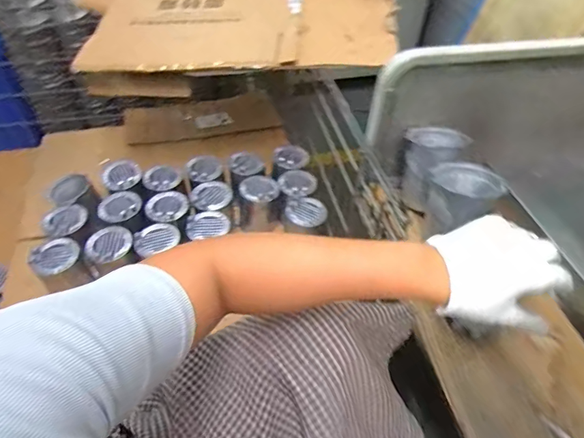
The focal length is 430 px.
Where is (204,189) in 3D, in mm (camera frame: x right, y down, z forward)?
(-196, -66, 968)

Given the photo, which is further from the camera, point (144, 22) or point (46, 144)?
point (46, 144)

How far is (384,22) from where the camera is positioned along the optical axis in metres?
0.928

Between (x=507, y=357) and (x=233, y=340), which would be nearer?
(x=233, y=340)

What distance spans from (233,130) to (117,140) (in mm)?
346

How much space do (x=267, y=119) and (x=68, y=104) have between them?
0.831 m

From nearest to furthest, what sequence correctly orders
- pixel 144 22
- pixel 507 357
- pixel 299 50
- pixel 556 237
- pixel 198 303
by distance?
pixel 198 303 → pixel 507 357 → pixel 556 237 → pixel 299 50 → pixel 144 22

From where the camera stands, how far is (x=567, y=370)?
0.523m

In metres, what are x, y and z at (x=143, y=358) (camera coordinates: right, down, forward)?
(-0.098, 0.092, 0.287)

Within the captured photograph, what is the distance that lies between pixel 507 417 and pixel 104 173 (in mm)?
891

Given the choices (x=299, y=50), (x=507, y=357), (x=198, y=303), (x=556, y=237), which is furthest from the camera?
(x=299, y=50)

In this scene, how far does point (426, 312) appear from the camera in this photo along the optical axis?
1.826 feet

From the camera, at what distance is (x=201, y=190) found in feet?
3.171

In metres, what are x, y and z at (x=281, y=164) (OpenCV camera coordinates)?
(-0.025, -0.131, 1.030)

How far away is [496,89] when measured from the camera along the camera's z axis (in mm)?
679

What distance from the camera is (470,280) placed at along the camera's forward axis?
39.5cm

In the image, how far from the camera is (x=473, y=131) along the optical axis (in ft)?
2.398

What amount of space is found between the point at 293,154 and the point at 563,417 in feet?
2.445

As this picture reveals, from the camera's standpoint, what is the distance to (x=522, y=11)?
173.5 cm

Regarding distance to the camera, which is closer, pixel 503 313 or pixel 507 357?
pixel 503 313

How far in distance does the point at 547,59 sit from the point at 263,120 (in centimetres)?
85.6

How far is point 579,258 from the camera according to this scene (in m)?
0.578

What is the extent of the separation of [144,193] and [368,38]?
59.0 cm
